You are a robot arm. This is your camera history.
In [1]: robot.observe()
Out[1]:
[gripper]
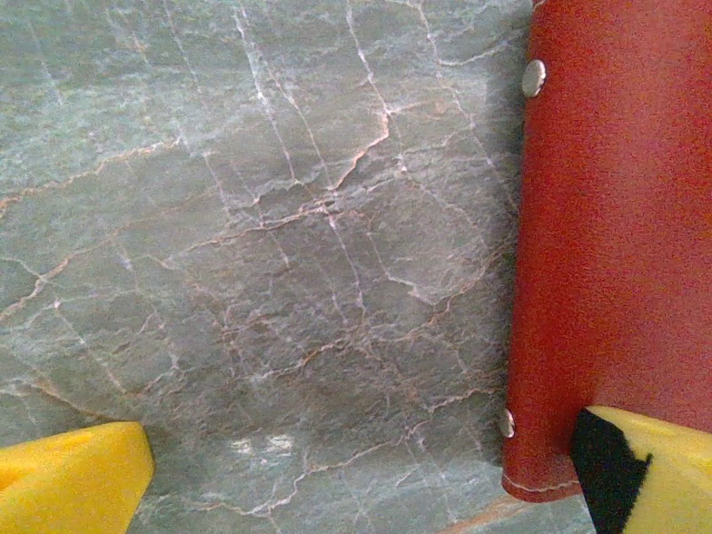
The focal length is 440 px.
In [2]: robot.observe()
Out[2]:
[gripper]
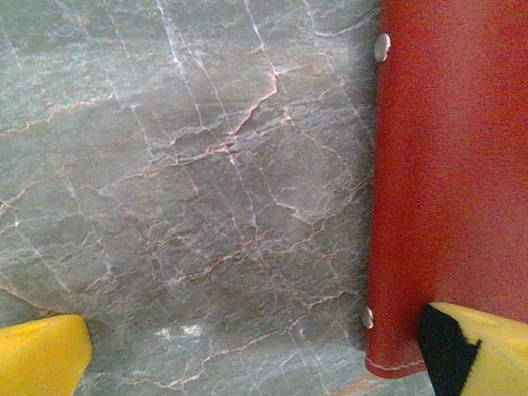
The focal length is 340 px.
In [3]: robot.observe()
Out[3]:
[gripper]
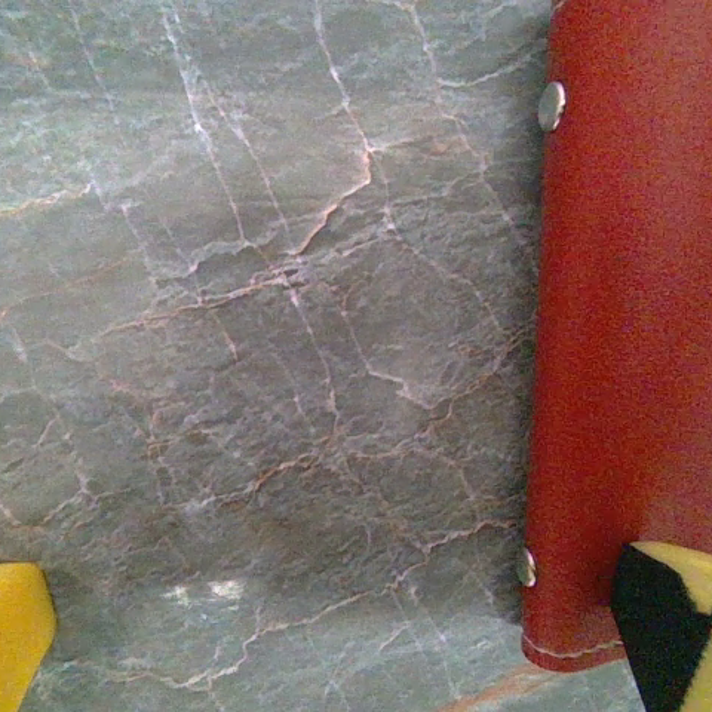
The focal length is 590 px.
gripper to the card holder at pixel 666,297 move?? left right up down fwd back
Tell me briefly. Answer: Shift 5.1 cm to the right, 4.2 cm up and 1.4 cm forward.
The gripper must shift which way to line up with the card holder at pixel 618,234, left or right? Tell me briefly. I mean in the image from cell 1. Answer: I'm going with right.
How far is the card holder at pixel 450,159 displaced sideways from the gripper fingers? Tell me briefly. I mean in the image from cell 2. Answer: Best guess: 5.0 cm to the right.
